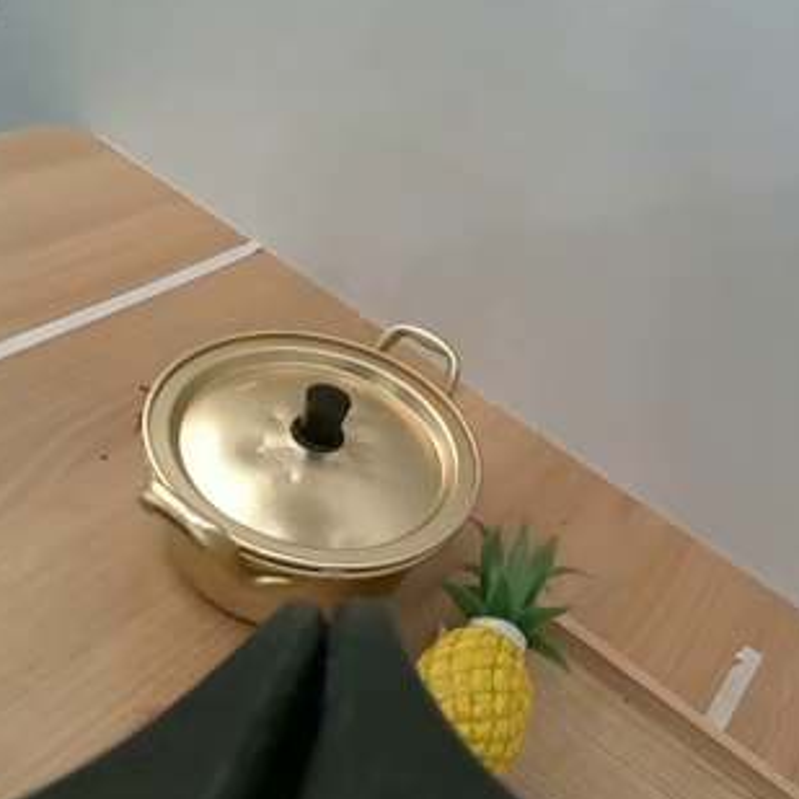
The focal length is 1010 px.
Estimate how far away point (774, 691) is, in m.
0.56
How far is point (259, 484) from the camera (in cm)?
46.8
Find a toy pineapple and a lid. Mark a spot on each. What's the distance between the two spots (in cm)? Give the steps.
Toy pineapple: pixel (474, 671), depth: about 42.5 cm
Lid: pixel (306, 443), depth: about 49.2 cm
Gap across the image: about 12.2 cm
Depth gap = 49.2 - 42.5 = 6.7 cm
Distance = sqrt(gap across the image^2 + depth gap^2) = sqrt(12.2^2 + 6.7^2) = 13.9 cm
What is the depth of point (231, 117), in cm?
73.2
